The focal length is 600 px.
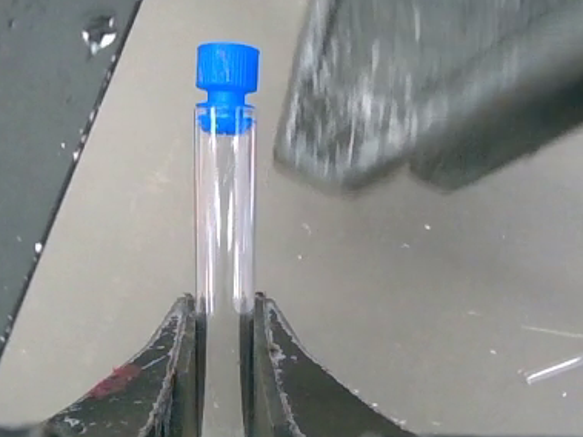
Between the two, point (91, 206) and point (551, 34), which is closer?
point (551, 34)

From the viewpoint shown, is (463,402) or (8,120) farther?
(463,402)

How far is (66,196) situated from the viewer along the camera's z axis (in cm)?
31.6

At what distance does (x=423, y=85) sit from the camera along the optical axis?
7.7 cm

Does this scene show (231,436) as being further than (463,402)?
No

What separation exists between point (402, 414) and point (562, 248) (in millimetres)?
130

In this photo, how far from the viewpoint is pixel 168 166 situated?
1.065 ft

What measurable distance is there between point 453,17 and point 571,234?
1.023 ft

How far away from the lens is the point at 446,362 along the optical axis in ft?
1.11

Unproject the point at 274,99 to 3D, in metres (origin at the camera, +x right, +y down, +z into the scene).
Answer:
(-0.010, -0.065, 0.334)

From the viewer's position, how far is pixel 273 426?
76 mm

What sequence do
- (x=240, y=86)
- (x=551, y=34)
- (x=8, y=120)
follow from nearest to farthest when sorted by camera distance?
(x=551, y=34) → (x=240, y=86) → (x=8, y=120)

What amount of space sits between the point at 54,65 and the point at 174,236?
0.369 ft

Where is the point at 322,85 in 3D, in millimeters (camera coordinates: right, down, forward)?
(4, -18, 83)

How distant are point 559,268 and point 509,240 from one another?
3.3 cm

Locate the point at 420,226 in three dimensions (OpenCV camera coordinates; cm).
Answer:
(7.1, 0.5, 34.1)

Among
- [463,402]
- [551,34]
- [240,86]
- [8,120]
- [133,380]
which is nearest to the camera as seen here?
[551,34]

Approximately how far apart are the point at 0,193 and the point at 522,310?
29.3cm

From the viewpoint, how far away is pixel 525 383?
34.4 centimetres

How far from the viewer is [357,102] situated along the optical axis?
8.1 cm

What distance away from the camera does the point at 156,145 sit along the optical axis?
1.064 feet

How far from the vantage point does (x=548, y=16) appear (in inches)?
2.72

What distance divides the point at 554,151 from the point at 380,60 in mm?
308
